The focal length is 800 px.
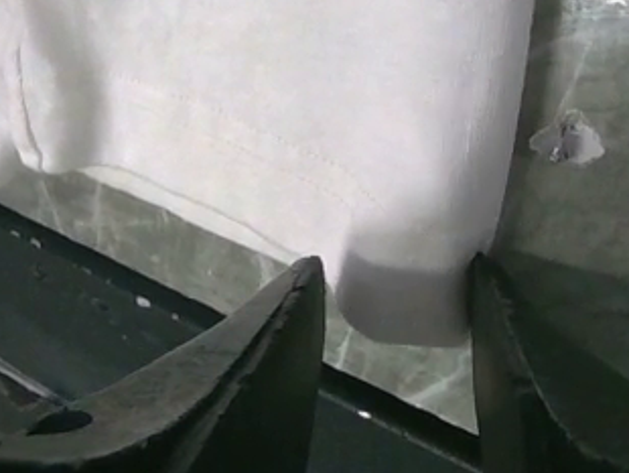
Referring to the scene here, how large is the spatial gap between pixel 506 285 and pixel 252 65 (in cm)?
6.7

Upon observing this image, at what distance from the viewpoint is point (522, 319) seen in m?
0.110

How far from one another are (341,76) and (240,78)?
2.7cm

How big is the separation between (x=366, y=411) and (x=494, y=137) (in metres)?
0.087

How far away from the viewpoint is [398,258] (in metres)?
0.150

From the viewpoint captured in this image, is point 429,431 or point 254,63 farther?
point 429,431

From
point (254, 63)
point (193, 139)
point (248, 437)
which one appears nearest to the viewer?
point (248, 437)

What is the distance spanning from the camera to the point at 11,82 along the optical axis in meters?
0.204

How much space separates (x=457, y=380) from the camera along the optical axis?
0.167 m

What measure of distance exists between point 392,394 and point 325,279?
0.033m

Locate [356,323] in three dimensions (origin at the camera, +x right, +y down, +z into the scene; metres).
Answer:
(0.009, 0.018, 0.165)

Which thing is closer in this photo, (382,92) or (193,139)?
(382,92)

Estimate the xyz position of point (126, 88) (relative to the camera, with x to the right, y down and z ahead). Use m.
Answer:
(-0.042, -0.034, 0.187)

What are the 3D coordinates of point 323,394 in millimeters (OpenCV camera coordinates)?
(3, 38, 198)

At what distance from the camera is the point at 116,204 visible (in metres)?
0.225

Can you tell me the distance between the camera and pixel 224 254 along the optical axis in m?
0.202

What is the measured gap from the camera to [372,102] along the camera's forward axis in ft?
0.457

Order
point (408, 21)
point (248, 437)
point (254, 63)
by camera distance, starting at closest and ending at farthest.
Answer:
point (248, 437)
point (408, 21)
point (254, 63)

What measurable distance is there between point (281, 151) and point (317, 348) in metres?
0.041

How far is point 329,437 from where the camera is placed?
0.668ft

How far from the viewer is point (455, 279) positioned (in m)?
0.145

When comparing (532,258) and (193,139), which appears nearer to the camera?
(532,258)
